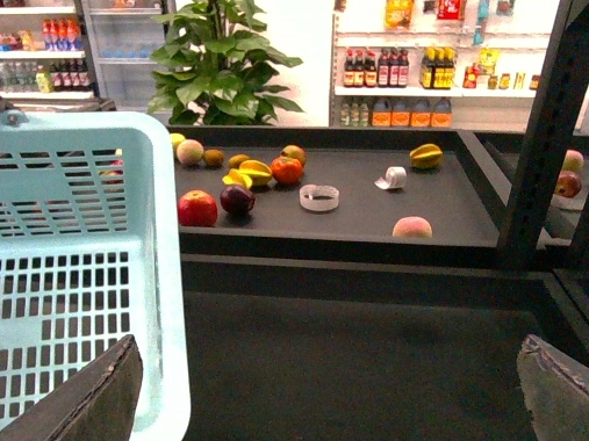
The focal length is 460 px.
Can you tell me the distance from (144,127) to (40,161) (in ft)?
0.30

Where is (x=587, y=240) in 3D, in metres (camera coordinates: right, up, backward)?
(0.483, -0.034, -0.769)

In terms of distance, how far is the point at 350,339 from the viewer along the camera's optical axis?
2.377 ft

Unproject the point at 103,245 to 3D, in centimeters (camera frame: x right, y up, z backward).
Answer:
(-20.5, -2.7, -48.9)

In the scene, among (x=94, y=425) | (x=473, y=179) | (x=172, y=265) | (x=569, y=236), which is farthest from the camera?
(x=473, y=179)

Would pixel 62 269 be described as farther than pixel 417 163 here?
No

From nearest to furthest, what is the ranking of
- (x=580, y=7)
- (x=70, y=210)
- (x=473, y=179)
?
(x=70, y=210)
(x=580, y=7)
(x=473, y=179)

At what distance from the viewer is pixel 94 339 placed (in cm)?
44.4

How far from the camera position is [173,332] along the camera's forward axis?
292 mm

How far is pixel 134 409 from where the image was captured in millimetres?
93

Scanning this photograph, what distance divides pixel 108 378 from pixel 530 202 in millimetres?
774

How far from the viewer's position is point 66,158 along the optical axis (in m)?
0.36

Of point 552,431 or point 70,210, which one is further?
point 70,210

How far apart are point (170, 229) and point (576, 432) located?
0.28 m

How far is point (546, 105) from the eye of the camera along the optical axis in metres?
0.67

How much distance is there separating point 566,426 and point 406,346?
0.66 metres

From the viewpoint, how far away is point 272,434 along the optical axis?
1.878 ft

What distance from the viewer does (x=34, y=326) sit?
1.486 ft

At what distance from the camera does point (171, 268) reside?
31.2cm

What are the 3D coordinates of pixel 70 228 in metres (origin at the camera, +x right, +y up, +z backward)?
(-0.230, -0.008, -0.467)

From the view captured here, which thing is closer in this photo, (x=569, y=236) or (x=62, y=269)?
(x=62, y=269)

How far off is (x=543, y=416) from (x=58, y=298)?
0.48m

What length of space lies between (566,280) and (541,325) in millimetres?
86
